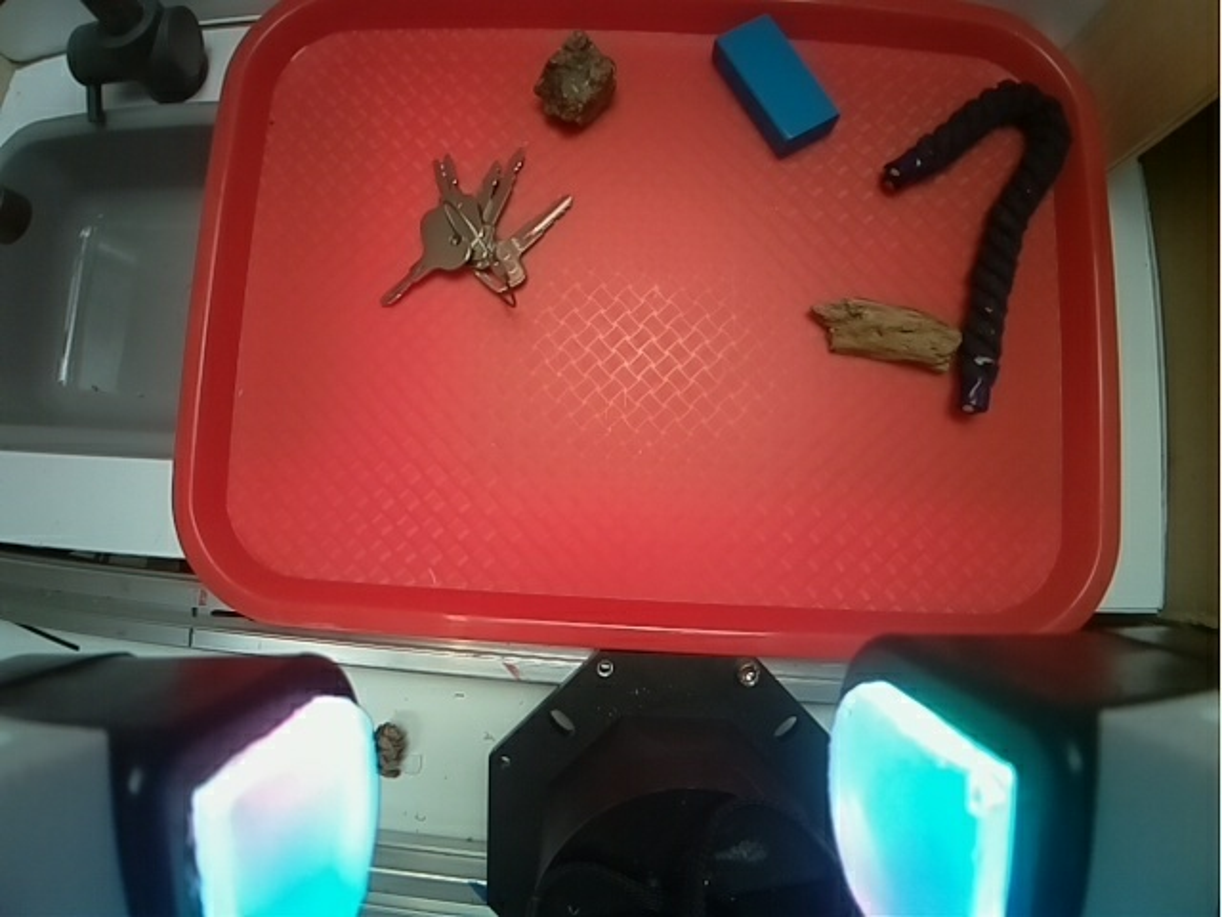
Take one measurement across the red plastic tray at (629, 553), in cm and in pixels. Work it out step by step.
Actual size ≈ 41.7 cm
Opposite edges: (189, 330), (1114, 330)
Size in the image = 1114 − 189 = 925 px
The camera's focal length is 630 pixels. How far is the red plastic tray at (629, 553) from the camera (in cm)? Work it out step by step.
Depth = focal length × actual size ÷ size in the image = 630 × 41.7 ÷ 925 = 28.4 cm
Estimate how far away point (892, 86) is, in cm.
28.6
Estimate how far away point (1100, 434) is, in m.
0.265
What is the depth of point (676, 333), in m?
0.281
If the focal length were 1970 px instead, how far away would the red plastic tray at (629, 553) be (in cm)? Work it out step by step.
Depth = focal length × actual size ÷ size in the image = 1970 × 41.7 ÷ 925 = 88.8 cm
